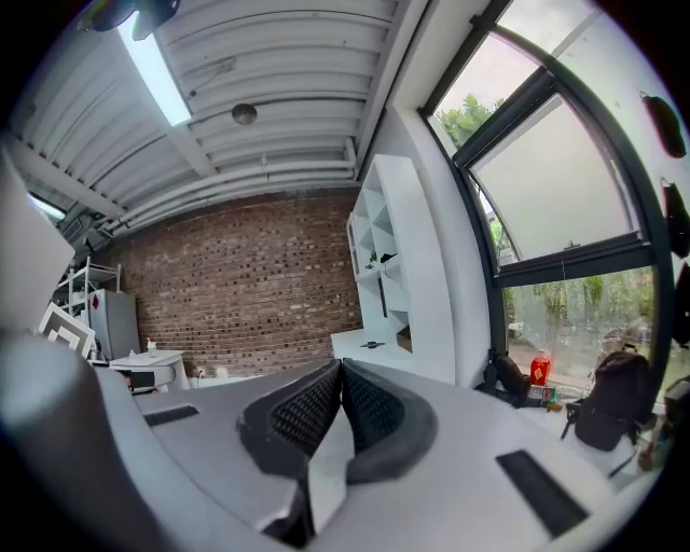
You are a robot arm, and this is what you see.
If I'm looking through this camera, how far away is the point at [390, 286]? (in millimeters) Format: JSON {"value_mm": 1023}
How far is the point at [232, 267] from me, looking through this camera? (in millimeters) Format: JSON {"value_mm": 1641}
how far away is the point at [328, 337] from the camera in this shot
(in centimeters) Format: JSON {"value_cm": 172.9}
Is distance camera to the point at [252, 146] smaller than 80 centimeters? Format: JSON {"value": false}
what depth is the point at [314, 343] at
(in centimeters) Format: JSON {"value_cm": 169.9}
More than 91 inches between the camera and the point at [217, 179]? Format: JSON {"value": false}
